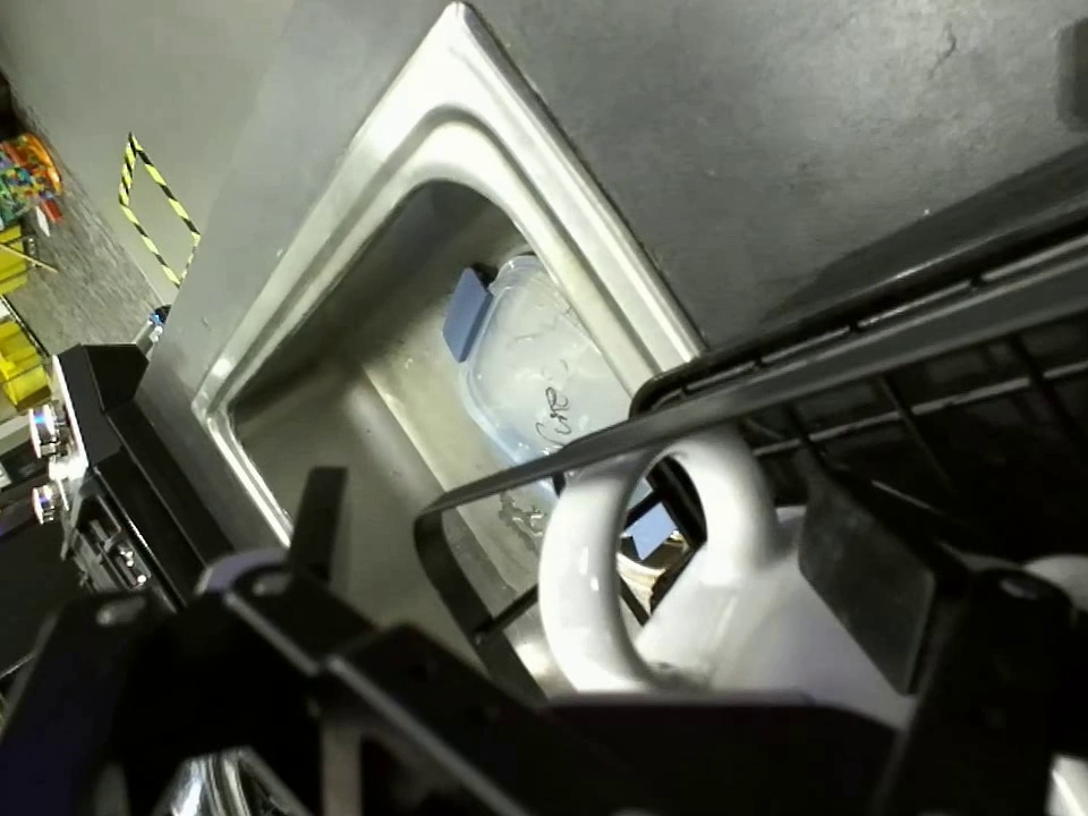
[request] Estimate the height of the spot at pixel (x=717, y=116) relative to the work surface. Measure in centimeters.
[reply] 0.0 cm
